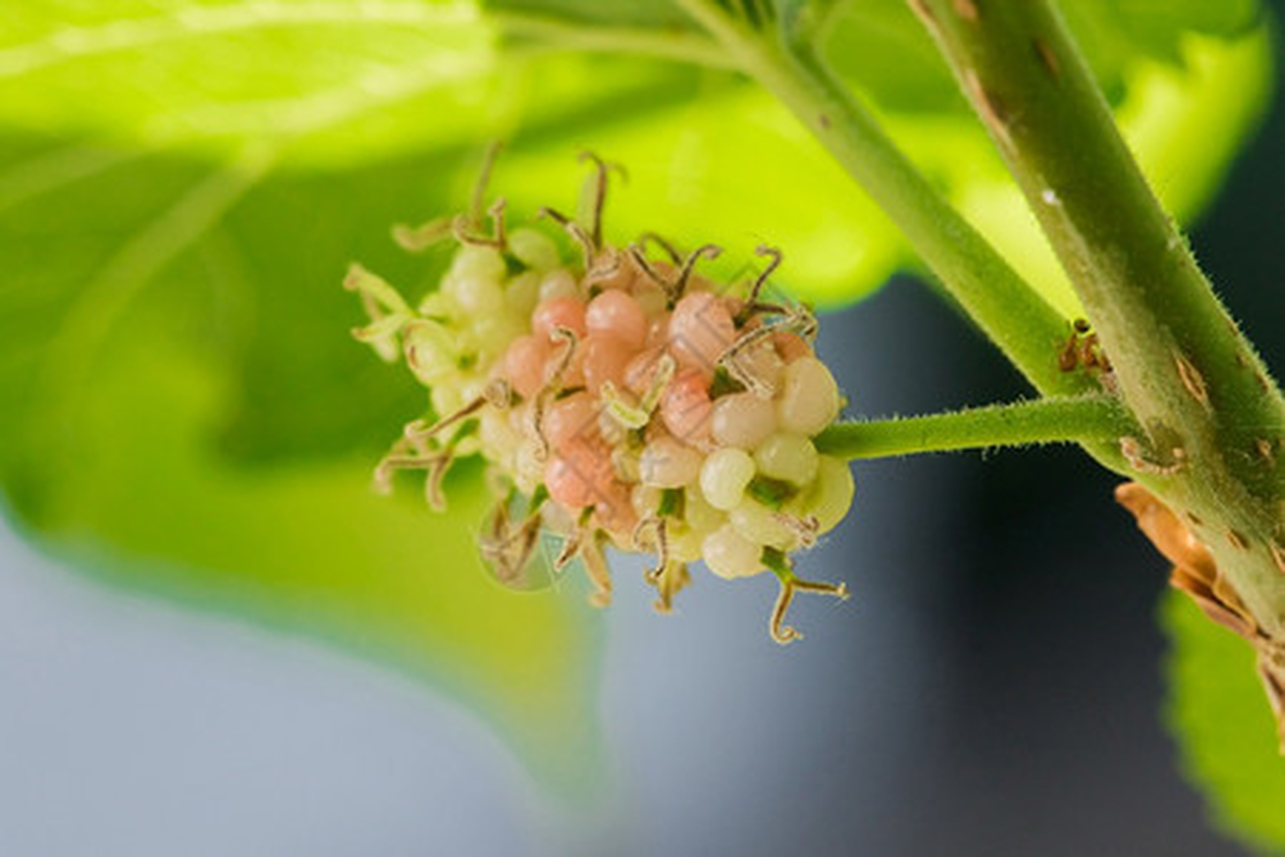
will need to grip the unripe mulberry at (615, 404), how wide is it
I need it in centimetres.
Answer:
Maybe 1.3 centimetres.
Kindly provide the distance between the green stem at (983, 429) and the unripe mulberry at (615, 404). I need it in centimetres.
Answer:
About 1.3 centimetres, straight-line.
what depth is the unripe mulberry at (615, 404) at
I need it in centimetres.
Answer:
Close to 8.5 centimetres.
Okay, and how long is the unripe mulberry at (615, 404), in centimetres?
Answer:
I make the unripe mulberry at (615, 404) about 1.9 centimetres.
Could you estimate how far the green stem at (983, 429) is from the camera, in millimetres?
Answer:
Approximately 82 millimetres.
